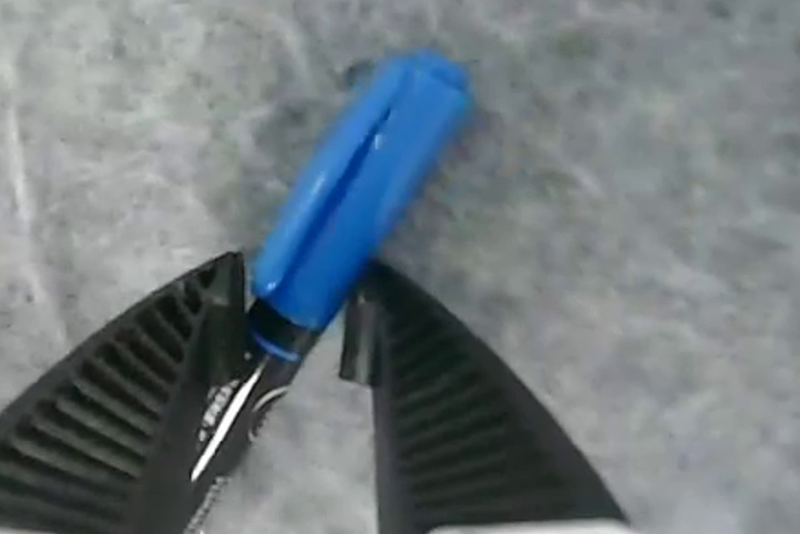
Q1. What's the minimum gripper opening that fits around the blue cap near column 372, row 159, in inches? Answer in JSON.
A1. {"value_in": 0.6}

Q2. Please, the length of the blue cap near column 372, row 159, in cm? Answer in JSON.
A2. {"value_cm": 4.3}

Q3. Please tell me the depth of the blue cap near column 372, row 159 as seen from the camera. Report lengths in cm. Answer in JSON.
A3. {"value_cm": 11.3}

